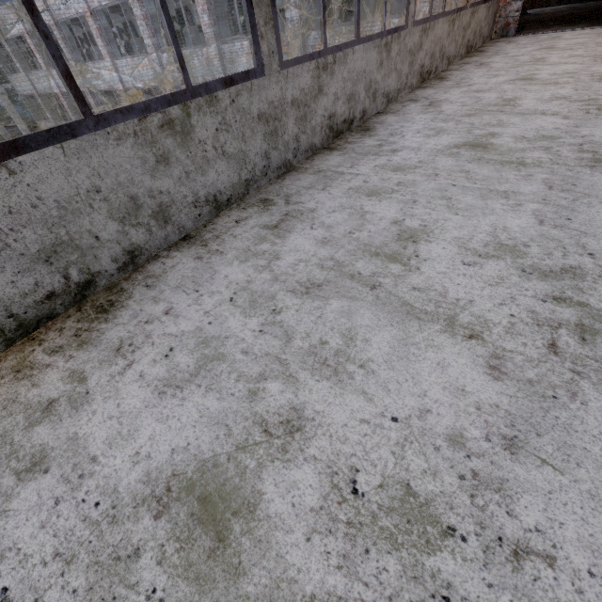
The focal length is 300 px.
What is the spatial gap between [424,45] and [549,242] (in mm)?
5016

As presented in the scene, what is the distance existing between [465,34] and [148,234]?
817 centimetres

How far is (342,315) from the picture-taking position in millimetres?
1518

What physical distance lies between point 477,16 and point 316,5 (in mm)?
41662

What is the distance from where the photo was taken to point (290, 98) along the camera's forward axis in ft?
9.24

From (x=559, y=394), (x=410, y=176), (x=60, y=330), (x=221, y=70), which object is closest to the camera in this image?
(x=559, y=394)

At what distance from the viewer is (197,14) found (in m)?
42.6

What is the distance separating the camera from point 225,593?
0.82 m

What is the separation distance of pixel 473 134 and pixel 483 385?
309cm

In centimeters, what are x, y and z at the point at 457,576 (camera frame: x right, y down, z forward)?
(41, 72, 79)

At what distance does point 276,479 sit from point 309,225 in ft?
5.50

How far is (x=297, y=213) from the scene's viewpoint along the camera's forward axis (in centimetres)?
237

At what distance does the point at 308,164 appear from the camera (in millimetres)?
3141

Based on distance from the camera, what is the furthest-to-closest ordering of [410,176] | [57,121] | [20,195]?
[57,121] → [410,176] → [20,195]

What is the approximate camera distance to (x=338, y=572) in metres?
0.83

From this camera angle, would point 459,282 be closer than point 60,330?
Yes

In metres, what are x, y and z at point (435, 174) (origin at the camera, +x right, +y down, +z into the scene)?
(1.15, -1.08, 2.56)

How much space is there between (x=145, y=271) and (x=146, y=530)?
154 cm

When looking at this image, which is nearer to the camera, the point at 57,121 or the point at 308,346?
the point at 308,346

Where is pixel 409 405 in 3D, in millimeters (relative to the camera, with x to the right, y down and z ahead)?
(410, 396, 1137)

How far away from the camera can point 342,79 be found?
339cm

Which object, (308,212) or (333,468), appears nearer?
(333,468)

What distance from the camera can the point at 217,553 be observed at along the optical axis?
35.0 inches
